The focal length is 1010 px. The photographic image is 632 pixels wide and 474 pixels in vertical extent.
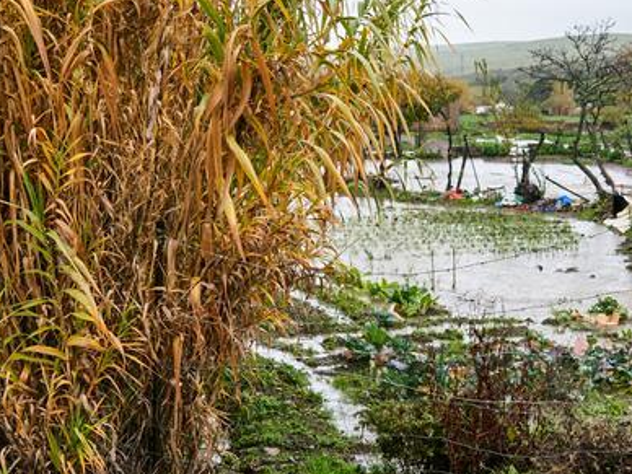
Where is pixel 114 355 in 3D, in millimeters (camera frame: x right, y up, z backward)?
(-1012, -608, -5174)

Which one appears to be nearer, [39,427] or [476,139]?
[39,427]

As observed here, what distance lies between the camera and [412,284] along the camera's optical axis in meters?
13.1

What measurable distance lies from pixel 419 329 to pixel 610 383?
106 inches

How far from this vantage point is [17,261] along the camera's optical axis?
4.97 metres

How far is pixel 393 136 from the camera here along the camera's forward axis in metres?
5.46

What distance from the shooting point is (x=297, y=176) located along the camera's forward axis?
542 centimetres

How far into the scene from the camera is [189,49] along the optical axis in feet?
16.7

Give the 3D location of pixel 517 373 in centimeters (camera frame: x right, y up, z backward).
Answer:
(141, -96, -694)

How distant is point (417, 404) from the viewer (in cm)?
600

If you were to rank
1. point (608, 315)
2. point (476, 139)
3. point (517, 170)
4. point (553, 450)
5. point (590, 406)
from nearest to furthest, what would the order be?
1. point (553, 450)
2. point (590, 406)
3. point (608, 315)
4. point (517, 170)
5. point (476, 139)

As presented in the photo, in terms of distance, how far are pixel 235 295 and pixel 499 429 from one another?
1666 millimetres

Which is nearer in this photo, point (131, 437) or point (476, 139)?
point (131, 437)

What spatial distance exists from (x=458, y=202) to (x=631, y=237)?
6.54 meters

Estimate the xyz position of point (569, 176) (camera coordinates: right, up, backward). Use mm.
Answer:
(6856, 1612, -26855)

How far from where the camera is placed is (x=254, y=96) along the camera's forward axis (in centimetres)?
522

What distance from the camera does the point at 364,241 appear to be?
1759 centimetres

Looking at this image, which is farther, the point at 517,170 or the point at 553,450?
the point at 517,170

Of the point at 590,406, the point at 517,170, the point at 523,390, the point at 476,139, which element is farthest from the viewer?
the point at 476,139

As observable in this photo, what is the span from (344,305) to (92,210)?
700 cm

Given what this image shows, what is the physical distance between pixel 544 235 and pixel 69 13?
1387 centimetres

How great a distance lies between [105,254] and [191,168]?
2.00 ft

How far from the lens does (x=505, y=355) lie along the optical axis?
643 cm
